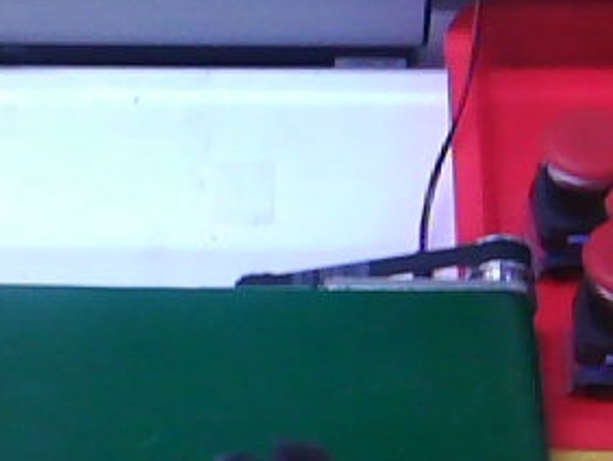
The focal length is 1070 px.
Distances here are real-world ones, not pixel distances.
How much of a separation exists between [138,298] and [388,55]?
0.246 meters

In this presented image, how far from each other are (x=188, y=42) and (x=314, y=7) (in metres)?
0.074

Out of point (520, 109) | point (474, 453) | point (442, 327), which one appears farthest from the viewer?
point (520, 109)

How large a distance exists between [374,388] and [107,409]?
94 millimetres

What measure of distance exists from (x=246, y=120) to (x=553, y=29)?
0.163 meters

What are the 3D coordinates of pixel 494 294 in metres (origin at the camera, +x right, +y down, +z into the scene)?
(0.069, 0.024, 0.398)

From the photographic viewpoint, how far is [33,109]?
1.867 ft

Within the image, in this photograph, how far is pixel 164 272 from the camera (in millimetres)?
500

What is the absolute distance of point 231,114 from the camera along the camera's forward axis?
56.2cm

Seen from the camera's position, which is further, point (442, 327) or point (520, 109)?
point (520, 109)

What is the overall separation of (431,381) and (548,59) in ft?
0.828

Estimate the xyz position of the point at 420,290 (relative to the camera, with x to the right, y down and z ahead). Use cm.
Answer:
(4.2, 2.2, 40.0)

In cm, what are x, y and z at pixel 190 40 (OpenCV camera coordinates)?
(-6.4, -10.4, 58.4)

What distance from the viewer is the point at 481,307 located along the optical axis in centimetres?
39.4

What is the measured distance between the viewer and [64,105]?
0.571m

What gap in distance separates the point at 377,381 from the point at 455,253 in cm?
6.7

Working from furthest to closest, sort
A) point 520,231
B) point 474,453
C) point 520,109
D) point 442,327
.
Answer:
point 520,109, point 520,231, point 442,327, point 474,453

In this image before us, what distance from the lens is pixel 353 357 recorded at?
0.384 meters

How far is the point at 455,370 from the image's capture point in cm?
37.9

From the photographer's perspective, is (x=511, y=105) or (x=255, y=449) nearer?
(x=255, y=449)

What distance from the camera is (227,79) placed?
0.579 metres

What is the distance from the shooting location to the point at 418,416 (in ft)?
1.211

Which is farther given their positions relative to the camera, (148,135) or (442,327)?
(148,135)
